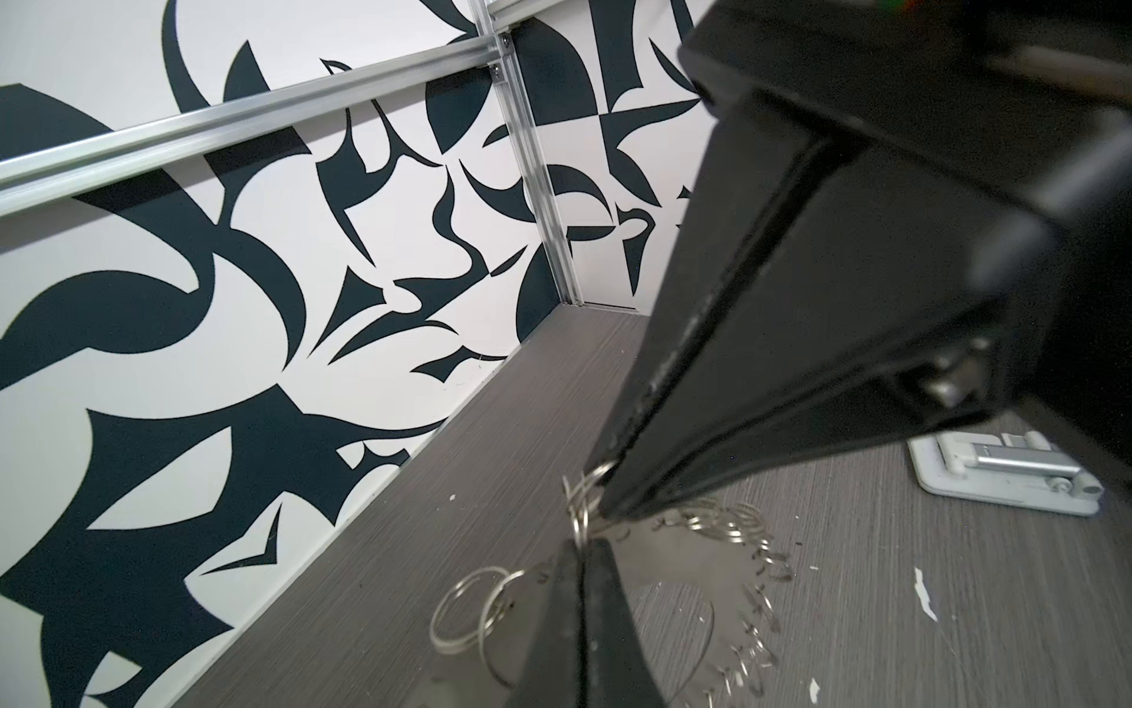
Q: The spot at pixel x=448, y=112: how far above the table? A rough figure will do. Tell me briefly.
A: Its height is 0.35 metres.
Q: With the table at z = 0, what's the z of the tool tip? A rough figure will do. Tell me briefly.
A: The drop is 0.28 metres.
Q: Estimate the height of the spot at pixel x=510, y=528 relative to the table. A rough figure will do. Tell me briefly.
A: Its height is 0.00 metres.
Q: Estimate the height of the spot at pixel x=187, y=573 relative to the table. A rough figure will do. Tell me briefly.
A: Its height is 0.07 metres.
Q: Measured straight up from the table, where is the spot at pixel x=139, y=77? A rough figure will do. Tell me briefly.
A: Its height is 0.45 metres.
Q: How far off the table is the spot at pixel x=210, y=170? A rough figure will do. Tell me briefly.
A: It's 0.38 metres up.
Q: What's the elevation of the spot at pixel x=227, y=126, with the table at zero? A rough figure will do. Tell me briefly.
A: Its height is 0.40 metres.
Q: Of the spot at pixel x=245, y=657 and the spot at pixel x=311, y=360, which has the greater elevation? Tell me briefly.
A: The spot at pixel x=311, y=360 is higher.
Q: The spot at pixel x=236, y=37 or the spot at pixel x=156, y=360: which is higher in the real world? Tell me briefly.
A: The spot at pixel x=236, y=37 is higher.
